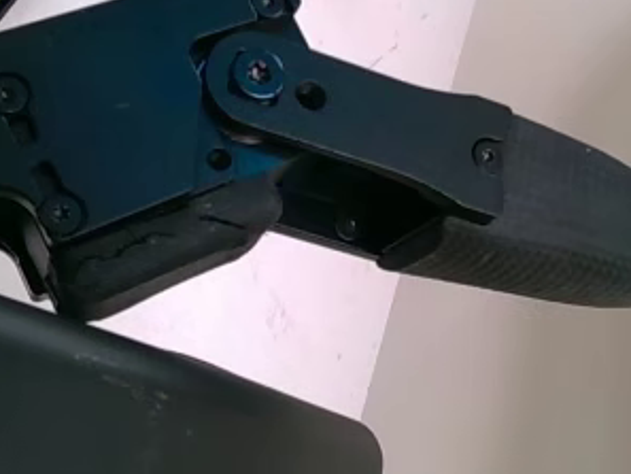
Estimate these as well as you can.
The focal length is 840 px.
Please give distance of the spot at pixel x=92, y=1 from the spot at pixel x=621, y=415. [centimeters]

74.8 cm

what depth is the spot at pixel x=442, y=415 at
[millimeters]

951 mm

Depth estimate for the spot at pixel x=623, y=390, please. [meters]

0.899 m

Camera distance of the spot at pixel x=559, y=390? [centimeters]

92.4 cm

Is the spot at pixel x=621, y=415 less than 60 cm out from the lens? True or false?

false

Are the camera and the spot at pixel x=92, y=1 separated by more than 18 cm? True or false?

true

